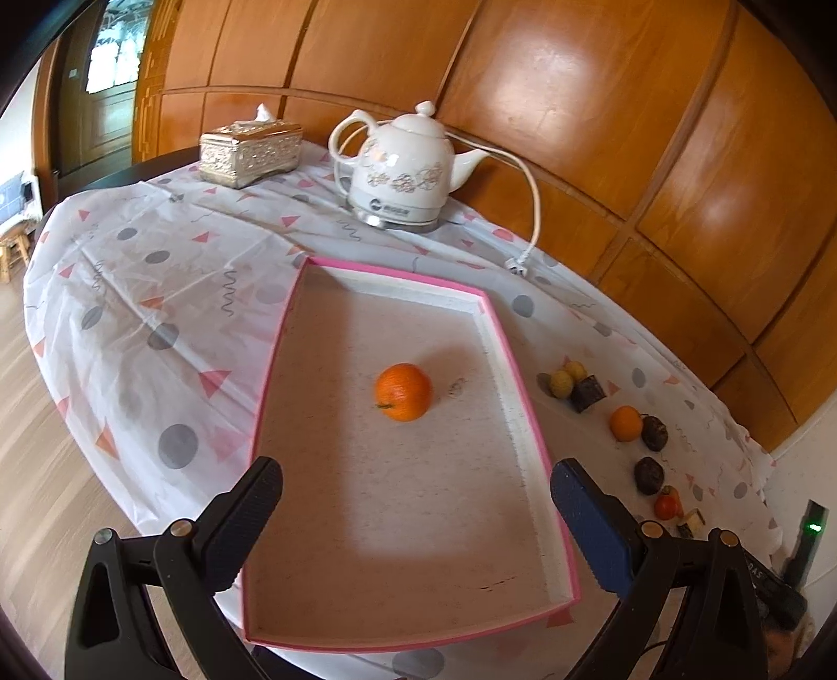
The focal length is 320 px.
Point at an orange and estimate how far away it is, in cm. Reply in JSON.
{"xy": [402, 388], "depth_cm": 20.3}
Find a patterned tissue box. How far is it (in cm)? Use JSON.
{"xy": [239, 154], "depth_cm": 36.9}
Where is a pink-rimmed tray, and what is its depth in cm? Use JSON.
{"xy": [425, 532], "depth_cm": 17.6}
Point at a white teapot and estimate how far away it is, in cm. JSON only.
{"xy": [405, 173], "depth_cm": 37.2}
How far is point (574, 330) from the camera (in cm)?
39.1
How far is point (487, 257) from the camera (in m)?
0.462
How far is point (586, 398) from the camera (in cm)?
28.8
